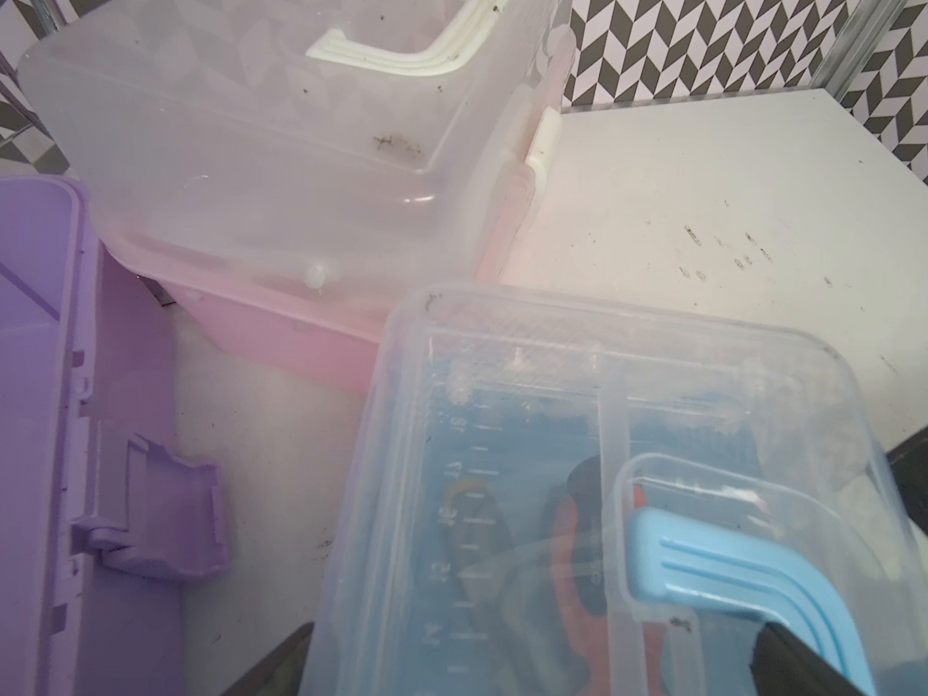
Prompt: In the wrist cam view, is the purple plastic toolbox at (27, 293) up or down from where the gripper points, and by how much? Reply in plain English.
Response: A correction of 0.029 m up.

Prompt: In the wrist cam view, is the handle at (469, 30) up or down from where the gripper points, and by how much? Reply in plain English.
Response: A correction of 0.129 m up.

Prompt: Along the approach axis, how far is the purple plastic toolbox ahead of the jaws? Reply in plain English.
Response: 0.150 m in the pointing direction.

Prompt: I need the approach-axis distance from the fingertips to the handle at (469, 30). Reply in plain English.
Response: 0.148 m or so.

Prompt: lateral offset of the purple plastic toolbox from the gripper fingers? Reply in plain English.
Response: Something like 0.246 m left.

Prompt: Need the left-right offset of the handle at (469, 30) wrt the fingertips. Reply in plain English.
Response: It's 0.018 m left.

